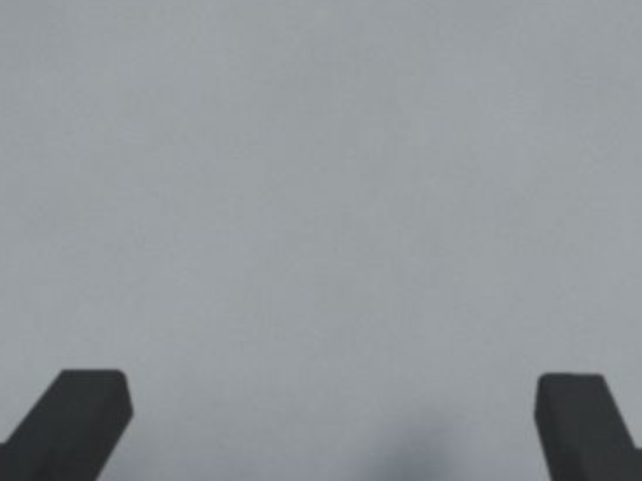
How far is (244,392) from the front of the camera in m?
0.146

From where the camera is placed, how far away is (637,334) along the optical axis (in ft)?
0.431

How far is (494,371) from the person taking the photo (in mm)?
138

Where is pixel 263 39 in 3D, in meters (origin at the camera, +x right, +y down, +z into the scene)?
(-0.009, -0.034, 0.115)

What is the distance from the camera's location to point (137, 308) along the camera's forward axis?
5.48 inches

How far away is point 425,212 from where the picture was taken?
0.409 ft

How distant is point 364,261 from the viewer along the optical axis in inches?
5.12

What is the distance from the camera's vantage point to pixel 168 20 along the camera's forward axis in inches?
4.53

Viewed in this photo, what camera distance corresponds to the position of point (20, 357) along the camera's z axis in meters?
0.147

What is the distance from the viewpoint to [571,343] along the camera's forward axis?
0.134 meters
